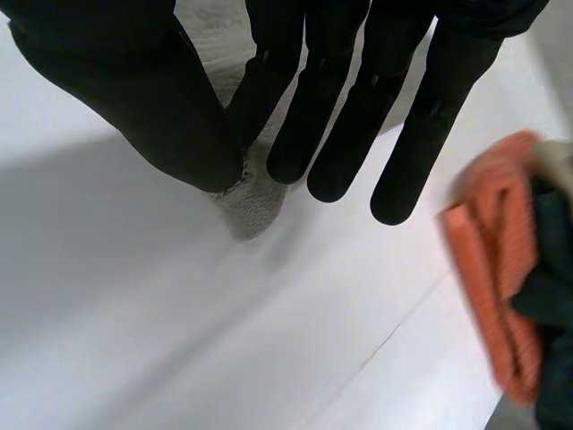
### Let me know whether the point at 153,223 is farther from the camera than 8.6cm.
Yes

